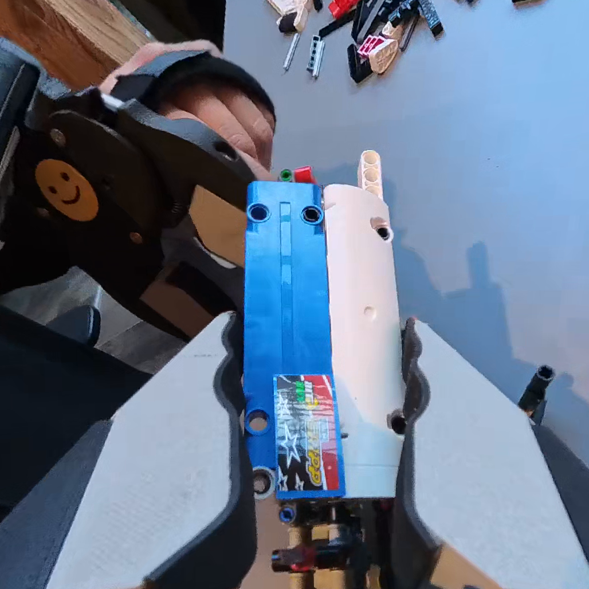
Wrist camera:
In this photo, of the point at <77, 480> and the white panel located at <360, 293>, the one closer to the camera is the point at <77, 480>.
The distance from the camera to the point at <18, 451> minus the distance to the point at <364, 279> comes out to 24.3 cm.
The estimated depth of the blue panel located at <286, 293> from the camera is 13.4 cm.
From the viewpoint, the point at <182, 313> is farther than the point at <118, 101> by approximately 3.7 cm.
The point at <586, 370> is at a depth of 20.2 cm.
Along the camera's viewing axis, the point at <371, 491> is 10.8 cm out.
Taking depth into account, the white panel located at <360, 293> and the point at <18, 451> are 37.5 cm apart.
